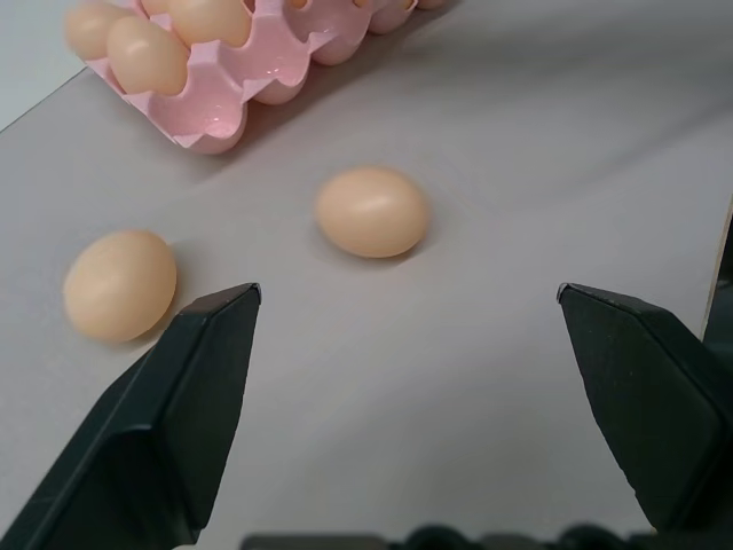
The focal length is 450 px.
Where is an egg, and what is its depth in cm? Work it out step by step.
Pixel: (120, 281)
Edge pixels: (119, 233), (119, 342)
Span in the image = 342 − 233 = 109 px
Actual span ≈ 4.5 cm
Distance = focal length × actual span / span in the image = 450 × 4.5 / 109 = 18.6 cm
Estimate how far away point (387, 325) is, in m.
0.186
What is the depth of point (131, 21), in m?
0.243
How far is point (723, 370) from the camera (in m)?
0.064
